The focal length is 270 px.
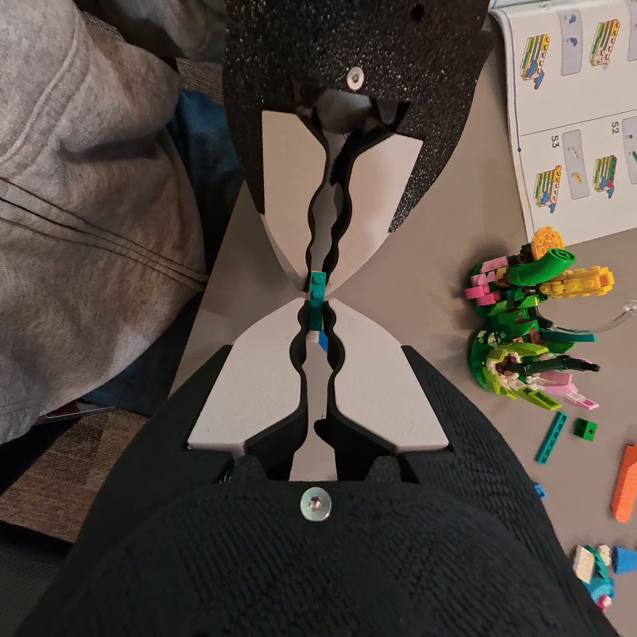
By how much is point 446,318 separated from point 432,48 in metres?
0.173

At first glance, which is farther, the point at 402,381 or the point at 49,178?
the point at 49,178

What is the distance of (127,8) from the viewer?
0.560 feet

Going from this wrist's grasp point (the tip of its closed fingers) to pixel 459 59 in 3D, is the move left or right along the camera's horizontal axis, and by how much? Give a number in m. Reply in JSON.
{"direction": "right", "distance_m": 0.048}

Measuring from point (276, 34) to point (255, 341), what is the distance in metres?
0.100

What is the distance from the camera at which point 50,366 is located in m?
0.191

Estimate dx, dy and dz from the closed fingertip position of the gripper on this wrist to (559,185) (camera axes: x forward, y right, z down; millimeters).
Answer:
(80, 203, -104)

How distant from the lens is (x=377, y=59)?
3.50 inches

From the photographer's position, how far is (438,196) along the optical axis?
21.3 centimetres

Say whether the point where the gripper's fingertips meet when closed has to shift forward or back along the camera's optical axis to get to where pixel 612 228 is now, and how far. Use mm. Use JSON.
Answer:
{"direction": "forward", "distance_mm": 87}

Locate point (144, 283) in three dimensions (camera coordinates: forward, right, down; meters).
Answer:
(0.238, -0.155, -0.031)

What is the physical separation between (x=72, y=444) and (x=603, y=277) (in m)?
1.277

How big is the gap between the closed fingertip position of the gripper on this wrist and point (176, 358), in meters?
0.244

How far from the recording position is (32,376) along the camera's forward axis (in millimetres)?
178

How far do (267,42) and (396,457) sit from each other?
128mm

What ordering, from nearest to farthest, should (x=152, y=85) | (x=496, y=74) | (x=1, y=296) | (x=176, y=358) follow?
(x=1, y=296)
(x=152, y=85)
(x=496, y=74)
(x=176, y=358)

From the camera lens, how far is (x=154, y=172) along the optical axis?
20.2 centimetres

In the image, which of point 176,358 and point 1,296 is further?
point 176,358

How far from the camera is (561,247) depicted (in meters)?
0.197

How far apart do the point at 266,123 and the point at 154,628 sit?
0.445 ft

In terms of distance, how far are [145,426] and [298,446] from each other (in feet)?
0.132

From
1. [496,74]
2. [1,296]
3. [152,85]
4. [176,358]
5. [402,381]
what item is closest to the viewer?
[402,381]

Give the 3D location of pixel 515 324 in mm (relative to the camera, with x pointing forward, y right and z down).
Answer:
(192, 142, 5)

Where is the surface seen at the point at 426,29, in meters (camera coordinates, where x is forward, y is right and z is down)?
(0.084, 0.034, -0.091)

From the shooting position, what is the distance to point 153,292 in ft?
0.802

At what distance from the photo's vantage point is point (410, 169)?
4.51 inches
